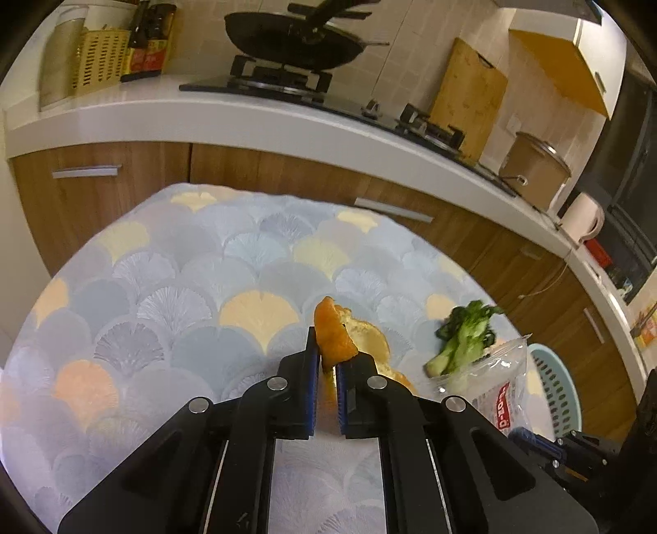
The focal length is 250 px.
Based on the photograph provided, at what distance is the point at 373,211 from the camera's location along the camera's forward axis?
0.366m

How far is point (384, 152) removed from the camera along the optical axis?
287 millimetres

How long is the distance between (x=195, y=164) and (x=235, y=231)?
131 millimetres

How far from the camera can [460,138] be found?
0.510 m

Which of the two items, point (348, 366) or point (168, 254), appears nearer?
point (348, 366)

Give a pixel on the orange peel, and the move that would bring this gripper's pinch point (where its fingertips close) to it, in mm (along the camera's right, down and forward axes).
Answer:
(334, 335), offset (3, -10, -34)

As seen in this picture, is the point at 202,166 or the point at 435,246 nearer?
the point at 202,166

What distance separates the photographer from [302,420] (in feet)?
0.224

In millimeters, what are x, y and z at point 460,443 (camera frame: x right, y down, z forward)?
(37, 48, 52)

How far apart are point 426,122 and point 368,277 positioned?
0.538 metres

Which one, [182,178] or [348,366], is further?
[182,178]

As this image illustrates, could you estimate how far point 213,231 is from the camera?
21.7 centimetres

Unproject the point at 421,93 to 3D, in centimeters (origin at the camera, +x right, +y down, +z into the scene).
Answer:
(33.9, -65.0, 70.4)

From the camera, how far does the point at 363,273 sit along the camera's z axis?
25.4 cm

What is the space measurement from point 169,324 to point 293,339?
0.091m

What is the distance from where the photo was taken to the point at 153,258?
0.571 feet

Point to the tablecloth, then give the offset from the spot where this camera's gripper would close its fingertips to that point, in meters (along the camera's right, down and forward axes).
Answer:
[173, 296], offset (-0.115, -0.016, 0.032)

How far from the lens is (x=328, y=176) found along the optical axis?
0.318 m

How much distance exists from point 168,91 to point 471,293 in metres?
0.508
